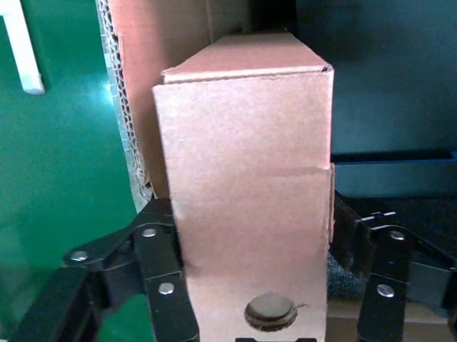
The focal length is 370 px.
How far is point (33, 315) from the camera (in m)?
0.089
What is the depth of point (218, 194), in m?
0.123
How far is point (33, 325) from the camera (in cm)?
8.6
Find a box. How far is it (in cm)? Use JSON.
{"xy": [244, 99], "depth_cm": 11.0}
